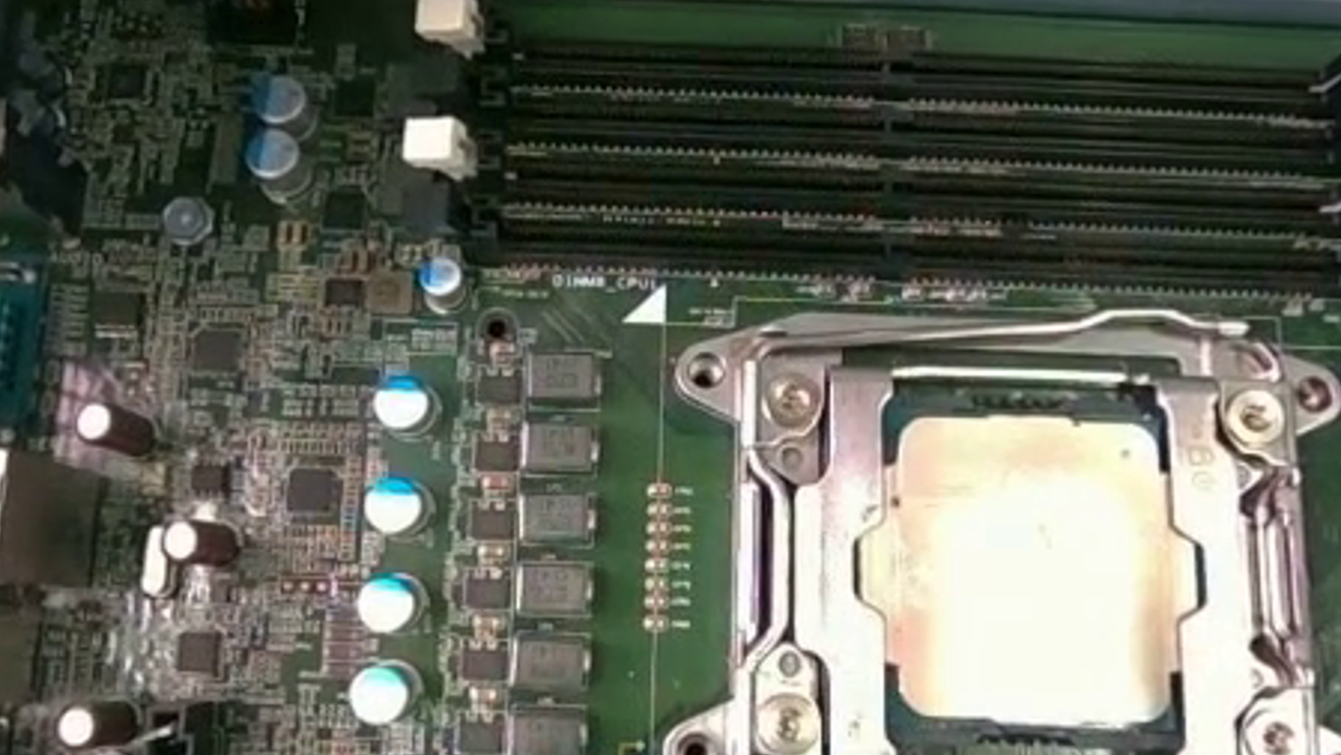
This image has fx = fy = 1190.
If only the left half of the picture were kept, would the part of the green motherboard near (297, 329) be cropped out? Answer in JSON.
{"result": "no"}
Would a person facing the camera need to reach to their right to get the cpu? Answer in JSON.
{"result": "no"}
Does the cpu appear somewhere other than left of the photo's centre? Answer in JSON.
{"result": "yes"}
